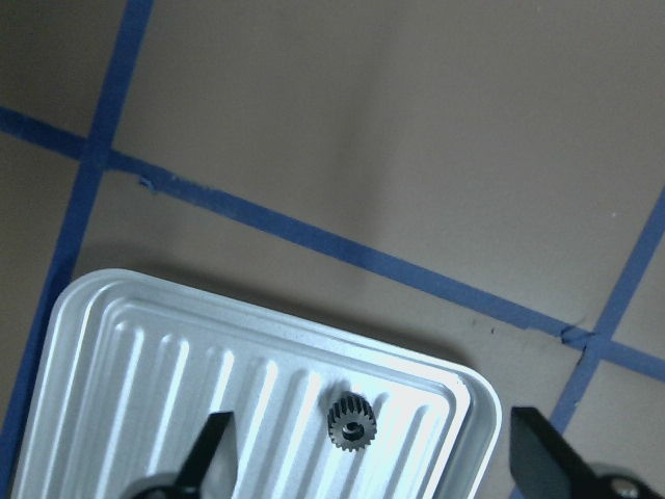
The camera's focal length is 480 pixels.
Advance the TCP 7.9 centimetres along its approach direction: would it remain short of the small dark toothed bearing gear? no
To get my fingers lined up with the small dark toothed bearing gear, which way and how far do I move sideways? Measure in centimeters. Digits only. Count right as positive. -0.4
